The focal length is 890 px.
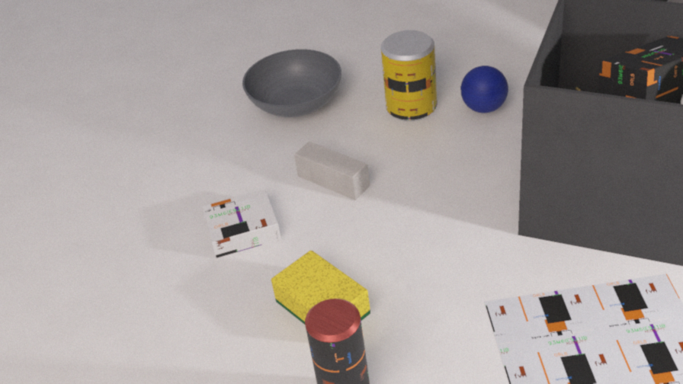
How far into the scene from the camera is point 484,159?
1194 millimetres

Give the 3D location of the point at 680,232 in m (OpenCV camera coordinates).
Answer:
(0.375, 0.045, 0.988)

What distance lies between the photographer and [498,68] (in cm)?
134.9

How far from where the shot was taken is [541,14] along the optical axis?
4.751ft

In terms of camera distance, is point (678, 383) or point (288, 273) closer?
point (678, 383)

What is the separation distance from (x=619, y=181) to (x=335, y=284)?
1.088 ft

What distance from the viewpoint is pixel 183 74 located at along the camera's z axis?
1427 millimetres

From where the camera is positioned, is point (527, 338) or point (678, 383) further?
point (527, 338)

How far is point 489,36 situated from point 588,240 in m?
0.483

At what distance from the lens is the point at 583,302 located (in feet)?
3.261

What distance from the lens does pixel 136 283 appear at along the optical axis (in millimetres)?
1088

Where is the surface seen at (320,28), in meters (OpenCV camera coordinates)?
(-0.035, -0.273, 1.488)

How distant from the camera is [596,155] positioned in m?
0.961

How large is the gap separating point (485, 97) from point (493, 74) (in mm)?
34

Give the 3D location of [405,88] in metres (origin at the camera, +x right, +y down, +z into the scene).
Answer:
(0.089, -0.144, 1.231)

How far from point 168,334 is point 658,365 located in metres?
0.535

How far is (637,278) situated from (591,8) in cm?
32.5

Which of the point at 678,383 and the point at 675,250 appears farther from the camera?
the point at 675,250

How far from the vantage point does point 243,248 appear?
1.108 m

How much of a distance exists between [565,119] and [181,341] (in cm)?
49.1

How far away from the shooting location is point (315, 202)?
3.823 feet
